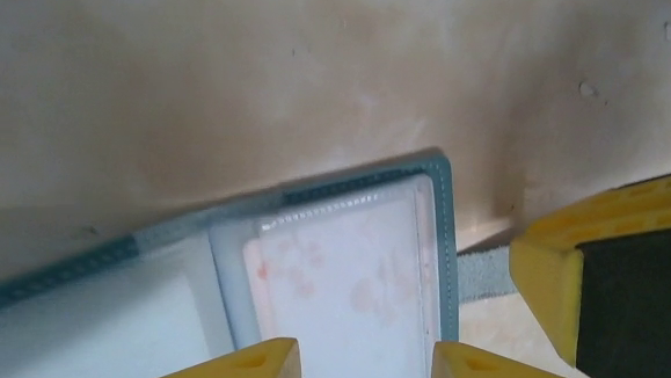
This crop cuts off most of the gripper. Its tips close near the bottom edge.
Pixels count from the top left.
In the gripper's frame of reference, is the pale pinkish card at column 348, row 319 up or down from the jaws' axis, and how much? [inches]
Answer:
down 1 in
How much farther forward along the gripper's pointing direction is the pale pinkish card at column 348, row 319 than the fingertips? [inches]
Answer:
2 in
